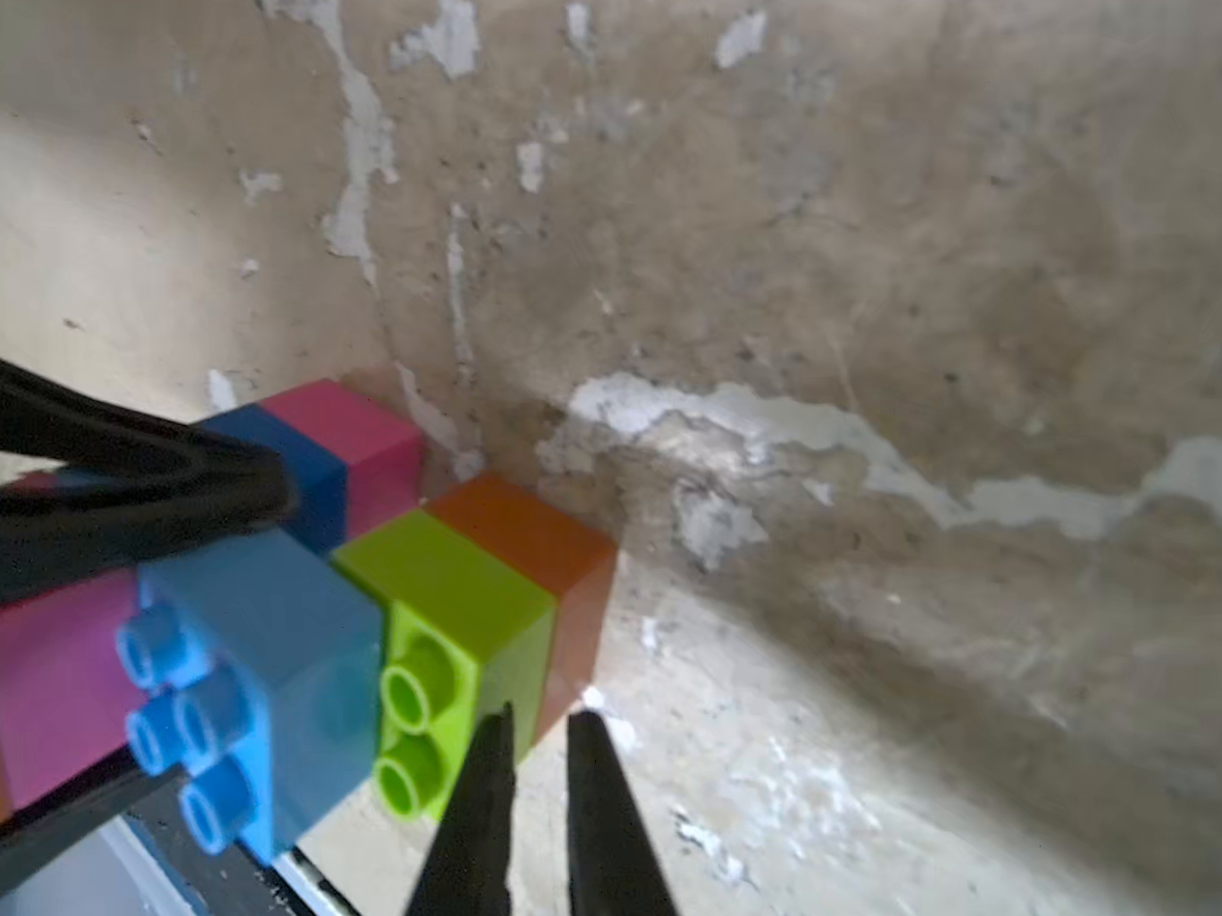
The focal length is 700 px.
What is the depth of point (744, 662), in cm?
11.5
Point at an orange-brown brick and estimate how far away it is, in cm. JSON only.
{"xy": [567, 559], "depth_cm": 11.9}
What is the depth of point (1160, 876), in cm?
8.6
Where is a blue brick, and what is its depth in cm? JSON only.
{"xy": [249, 640], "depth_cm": 9.5}
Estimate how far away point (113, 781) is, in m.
0.11
